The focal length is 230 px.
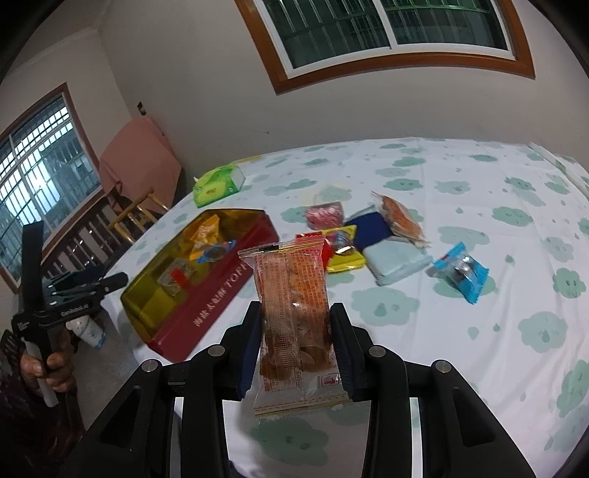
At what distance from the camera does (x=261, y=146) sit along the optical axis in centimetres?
158.1

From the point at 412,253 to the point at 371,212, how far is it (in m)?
0.10

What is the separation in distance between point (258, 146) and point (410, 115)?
1.11m

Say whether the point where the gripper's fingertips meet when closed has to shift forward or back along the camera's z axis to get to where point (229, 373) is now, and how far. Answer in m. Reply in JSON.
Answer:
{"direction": "back", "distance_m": 0.061}

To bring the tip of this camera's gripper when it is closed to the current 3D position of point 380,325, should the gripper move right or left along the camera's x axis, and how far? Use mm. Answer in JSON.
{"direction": "right", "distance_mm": 76}

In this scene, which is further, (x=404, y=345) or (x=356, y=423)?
(x=404, y=345)

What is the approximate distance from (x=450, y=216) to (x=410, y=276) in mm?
122

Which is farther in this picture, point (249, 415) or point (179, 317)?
point (179, 317)

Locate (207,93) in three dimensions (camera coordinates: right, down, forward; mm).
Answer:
(-709, -1243, 1413)

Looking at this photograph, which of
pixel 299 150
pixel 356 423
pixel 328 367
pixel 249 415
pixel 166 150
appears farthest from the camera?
pixel 166 150

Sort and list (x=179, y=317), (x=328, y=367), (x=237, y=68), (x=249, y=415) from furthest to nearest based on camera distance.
1. (x=237, y=68)
2. (x=179, y=317)
3. (x=249, y=415)
4. (x=328, y=367)

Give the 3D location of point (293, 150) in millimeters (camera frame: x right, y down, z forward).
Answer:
(-8, -323, 704)

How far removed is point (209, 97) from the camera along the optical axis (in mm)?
1431

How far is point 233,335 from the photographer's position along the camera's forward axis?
0.09 m

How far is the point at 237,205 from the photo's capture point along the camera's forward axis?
500 millimetres

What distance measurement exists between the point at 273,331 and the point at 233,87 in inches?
68.66

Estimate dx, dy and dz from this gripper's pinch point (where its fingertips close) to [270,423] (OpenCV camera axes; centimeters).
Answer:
(-2.2, 10.9, 1.7)

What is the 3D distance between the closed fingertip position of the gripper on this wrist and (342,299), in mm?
107

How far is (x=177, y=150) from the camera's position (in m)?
2.10

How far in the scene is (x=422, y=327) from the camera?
0.17 metres

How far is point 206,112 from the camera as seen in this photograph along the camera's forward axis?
1568mm

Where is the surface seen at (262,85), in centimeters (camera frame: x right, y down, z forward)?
(-22.1, -107.0, 120.2)

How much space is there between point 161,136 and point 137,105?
2.229 feet

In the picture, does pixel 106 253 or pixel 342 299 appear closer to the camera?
pixel 342 299

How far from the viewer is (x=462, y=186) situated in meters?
0.29

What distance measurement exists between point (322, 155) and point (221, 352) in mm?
588

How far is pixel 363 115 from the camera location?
3.511 ft
